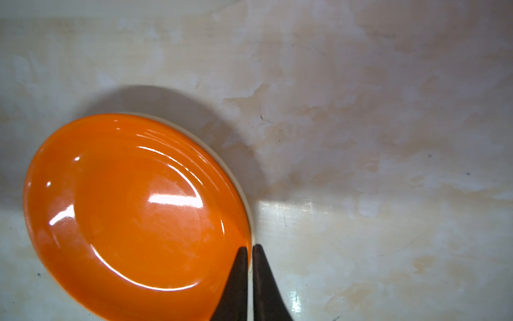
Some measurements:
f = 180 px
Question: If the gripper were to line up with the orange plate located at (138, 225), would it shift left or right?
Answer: Left.

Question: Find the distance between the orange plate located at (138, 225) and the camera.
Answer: 13 centimeters.

